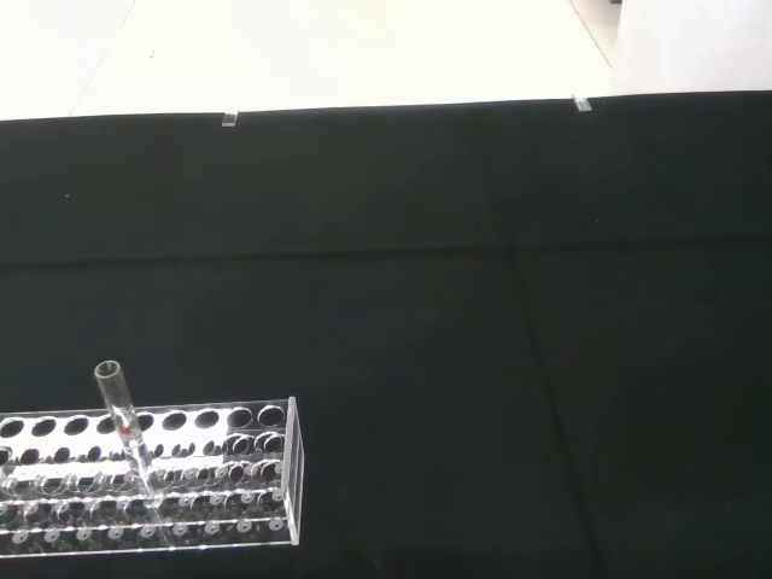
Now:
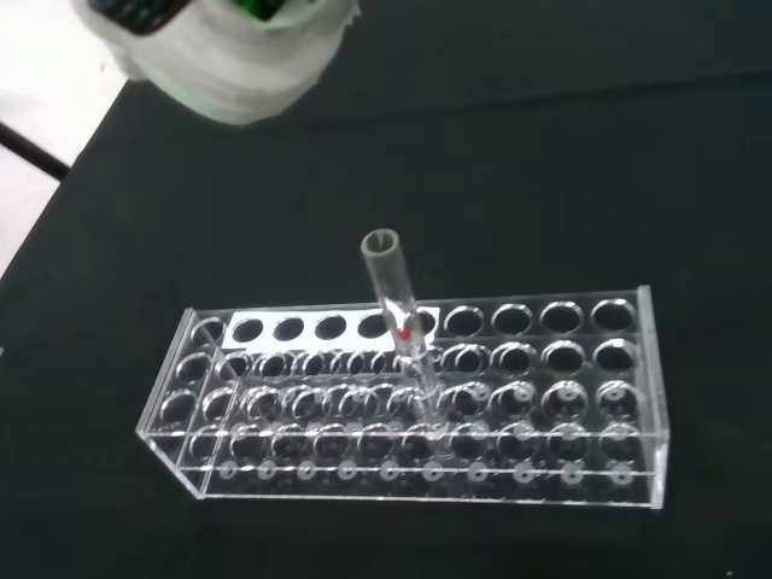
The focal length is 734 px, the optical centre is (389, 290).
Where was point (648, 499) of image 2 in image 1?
[290, 538]
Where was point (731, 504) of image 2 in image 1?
[342, 537]
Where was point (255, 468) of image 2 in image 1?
[10, 534]
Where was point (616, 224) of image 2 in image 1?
[302, 352]
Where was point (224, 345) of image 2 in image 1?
out of view
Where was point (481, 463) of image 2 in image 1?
[182, 520]
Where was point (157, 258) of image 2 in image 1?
out of view
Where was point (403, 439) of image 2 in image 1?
[126, 506]
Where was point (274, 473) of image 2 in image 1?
[26, 538]
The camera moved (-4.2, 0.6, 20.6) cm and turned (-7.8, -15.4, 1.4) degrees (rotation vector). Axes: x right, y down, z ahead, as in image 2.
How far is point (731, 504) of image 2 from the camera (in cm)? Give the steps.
In image 1: (342, 537)
Lens distortion: small
Corrected for the turn = (342, 537) rotated by (7.8, 15.4, -1.4) degrees = (545, 432)
Shift in x = 545 − 731 = -186 px
Pixels from centre = 545 − 389 = 156 px
Depth = (focal length × move right − pixels from centre × move ahead) ÷ shift = (734 × (-4.2) − 156 × 20.6) ÷ (-186) = (-3082.8 − 3213.6) ÷ (-186) = -6296.4 ÷ (-186) = 33.9 cm
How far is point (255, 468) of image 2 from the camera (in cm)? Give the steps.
In image 1: (10, 534)
Lens distortion: small
Corrected for the turn = (10, 534) rotated by (7.8, 15.4, -1.4) degrees = (246, 416)
Shift in y = 416 − 468 = -52 px
Pixels from centre = 416 − 290 = 126 px
Depth = (focal length × move down − pixels from centre × move ahead) ÷ shift = (734 × 0.6 − 126 × 20.6) ÷ (-52) = (440.4 − 2595.6) ÷ (-52) = -2155.2 ÷ (-52) = 41.4 cm
